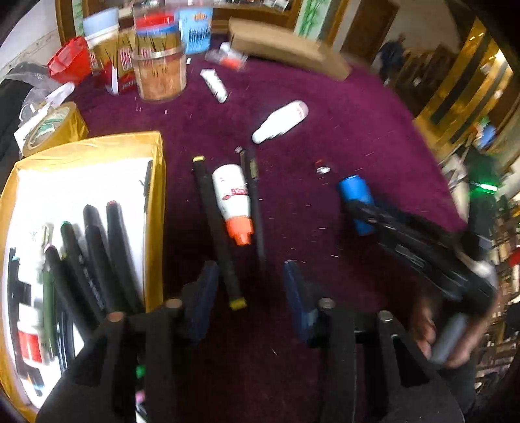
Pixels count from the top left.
Input: Does the width of the white bottle seen at (232, 198) fall short of 10mm?
a) No
b) Yes
Output: a
Input: In the picture, would the gold box seen at (156, 182) be moved right or left to get to the thin black pen seen at (253, 195)?
a) right
b) left
Output: a
Input: what move in the camera's directions, left/right, up/down and forward/back, gets the thin black pen seen at (253, 195) to where the black marker seen at (216, 228) is?
a) left: 31mm / up: 29mm / back: 24mm
b) right: 31mm / up: 29mm / back: 24mm
c) right: 31mm / down: 29mm / back: 24mm
d) left: 31mm / down: 29mm / back: 24mm
Output: d
Input: Considering the location of the white bottle seen at (232, 198), what displacement along the camera's left/right, up/down and forward/back would the thin black pen seen at (253, 195) need to reach it? Roughly is fine.
Output: Left: 18mm / down: 5mm / back: 21mm.
